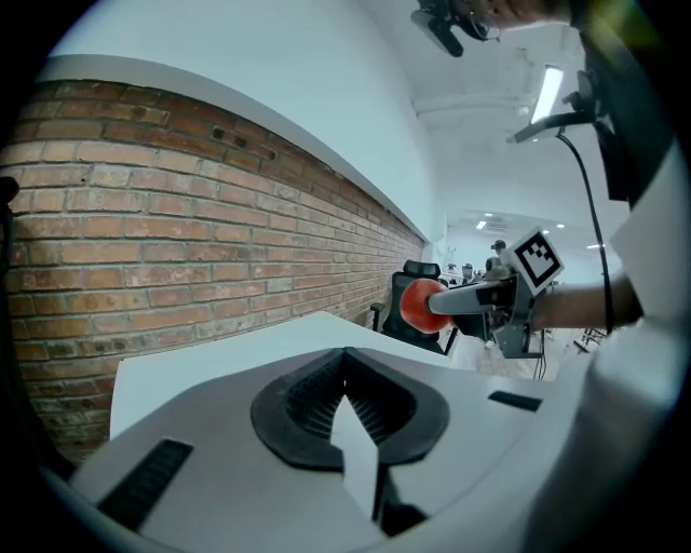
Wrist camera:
Measured point to point, the point at (460, 151) and the apple located at (417, 305) are 135 inches apart.
From the viewpoint of this photo, the apple located at (417, 305) is 8 inches away.
The estimated distance from the point at (356, 291) to the point at (321, 327) is 18 inches.
The distance between the lens and the point at (363, 266) is 41 inches.
The straight-line distance between the point at (293, 403) and the point at (363, 266) is 39 inches.
